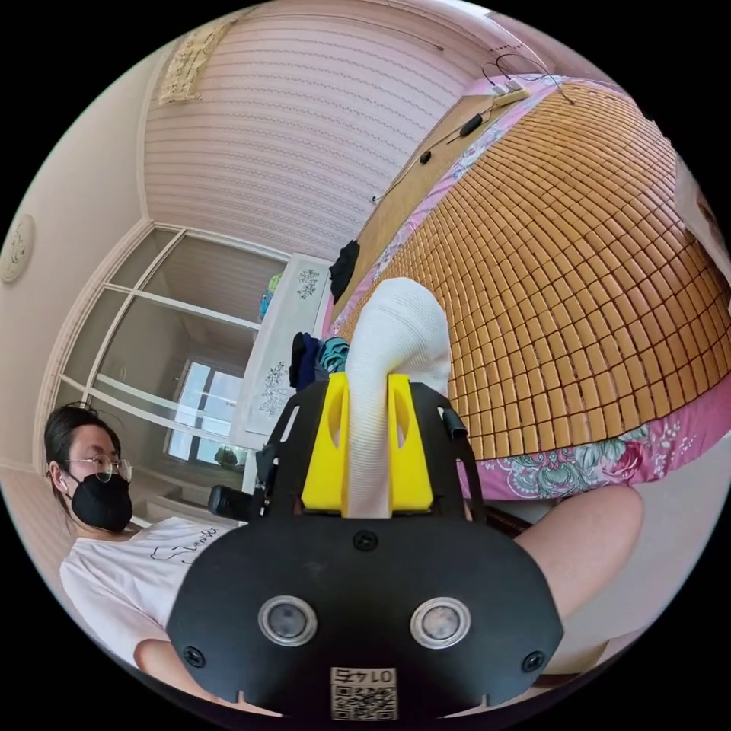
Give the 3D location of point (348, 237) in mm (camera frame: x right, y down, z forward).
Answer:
(-192, -1380, 1947)

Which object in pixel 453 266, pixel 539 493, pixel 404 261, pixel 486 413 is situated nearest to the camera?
pixel 539 493

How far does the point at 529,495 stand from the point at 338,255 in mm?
2465

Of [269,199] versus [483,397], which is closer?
[483,397]

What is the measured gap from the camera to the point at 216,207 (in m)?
1.483

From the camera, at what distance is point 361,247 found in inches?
63.89

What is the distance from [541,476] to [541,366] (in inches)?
6.62

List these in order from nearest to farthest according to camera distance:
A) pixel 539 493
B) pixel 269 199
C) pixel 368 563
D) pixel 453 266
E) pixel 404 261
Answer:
pixel 368 563
pixel 539 493
pixel 453 266
pixel 404 261
pixel 269 199

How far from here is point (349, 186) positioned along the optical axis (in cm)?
144.9

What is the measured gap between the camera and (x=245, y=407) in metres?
1.434

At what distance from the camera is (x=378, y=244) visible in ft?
3.933

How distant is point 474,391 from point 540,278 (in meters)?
0.244

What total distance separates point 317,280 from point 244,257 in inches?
35.73

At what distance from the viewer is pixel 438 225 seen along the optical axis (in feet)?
2.074

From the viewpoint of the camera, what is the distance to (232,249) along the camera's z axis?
6.134 feet

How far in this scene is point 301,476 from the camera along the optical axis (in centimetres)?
6.5

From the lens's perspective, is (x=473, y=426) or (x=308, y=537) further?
(x=473, y=426)

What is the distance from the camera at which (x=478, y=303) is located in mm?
416

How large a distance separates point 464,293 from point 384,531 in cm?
52.9

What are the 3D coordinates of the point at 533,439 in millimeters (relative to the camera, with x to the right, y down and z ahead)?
(245, 98, 252)

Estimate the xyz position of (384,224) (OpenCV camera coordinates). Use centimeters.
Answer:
(11.4, -98.7, 122.9)

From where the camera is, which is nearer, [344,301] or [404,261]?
[404,261]

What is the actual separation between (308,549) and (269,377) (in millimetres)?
1695
